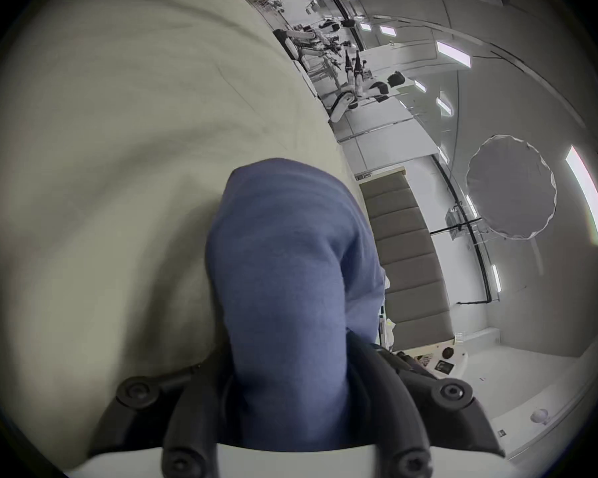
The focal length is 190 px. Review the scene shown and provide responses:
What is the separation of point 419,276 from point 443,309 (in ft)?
0.74

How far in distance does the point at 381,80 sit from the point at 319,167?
8.188 ft

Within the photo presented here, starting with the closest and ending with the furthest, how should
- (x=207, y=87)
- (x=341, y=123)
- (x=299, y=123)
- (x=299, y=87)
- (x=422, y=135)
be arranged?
(x=207, y=87) → (x=299, y=123) → (x=299, y=87) → (x=422, y=135) → (x=341, y=123)

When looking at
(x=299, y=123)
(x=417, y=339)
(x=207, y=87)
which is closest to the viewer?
(x=207, y=87)

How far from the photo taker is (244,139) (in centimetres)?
13.2

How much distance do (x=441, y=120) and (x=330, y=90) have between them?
5.98 m

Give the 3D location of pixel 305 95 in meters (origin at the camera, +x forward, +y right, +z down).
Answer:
(0.488, 0.021, -0.455)

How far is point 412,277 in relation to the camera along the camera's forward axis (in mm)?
891

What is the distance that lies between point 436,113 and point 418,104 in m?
1.77

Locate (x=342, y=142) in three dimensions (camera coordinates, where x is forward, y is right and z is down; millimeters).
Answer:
(3167, 811, -1794)

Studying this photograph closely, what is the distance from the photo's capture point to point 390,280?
94.4 cm

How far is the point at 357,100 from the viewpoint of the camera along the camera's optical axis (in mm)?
1993

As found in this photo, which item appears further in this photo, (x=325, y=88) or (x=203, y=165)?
(x=325, y=88)

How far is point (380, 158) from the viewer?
2610 mm

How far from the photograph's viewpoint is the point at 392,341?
73.6 centimetres

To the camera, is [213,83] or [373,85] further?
[373,85]

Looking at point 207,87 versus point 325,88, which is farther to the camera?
point 325,88

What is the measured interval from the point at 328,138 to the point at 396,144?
2713 mm

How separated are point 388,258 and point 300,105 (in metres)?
0.91

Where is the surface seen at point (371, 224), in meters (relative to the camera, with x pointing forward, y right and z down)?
(1.137, 0.455, -0.092)

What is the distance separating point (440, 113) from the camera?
5449 mm

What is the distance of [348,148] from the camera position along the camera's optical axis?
303.9cm

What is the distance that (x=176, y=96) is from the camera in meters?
0.07
